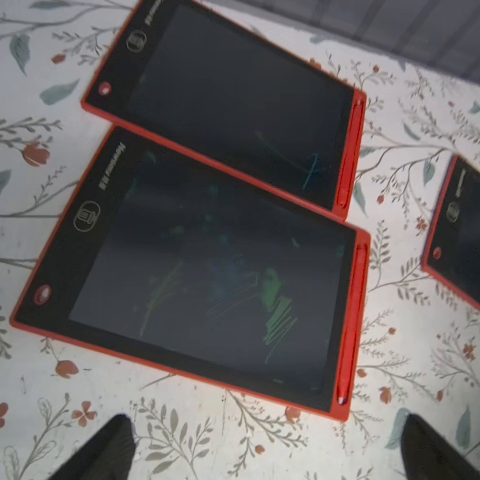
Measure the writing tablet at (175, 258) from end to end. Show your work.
Physical size ≈ 22.3 cm
Edge pixels: (58, 223), (362, 314)
Size in pixels = sqrt((362 - 58)^2 + (314 - 223)^2) = 317 px
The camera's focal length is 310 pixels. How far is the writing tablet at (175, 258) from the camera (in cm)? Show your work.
Depth = focal length * physical size / size in pixels = 310 * 22.3 / 317 = 21.8 cm
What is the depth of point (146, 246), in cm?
21.2
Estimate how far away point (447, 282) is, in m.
0.284
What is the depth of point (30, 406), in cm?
17.2
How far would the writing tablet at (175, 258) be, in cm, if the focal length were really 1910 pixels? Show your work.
Depth = focal length * physical size / size in pixels = 1910 * 22.3 / 317 = 134.4 cm
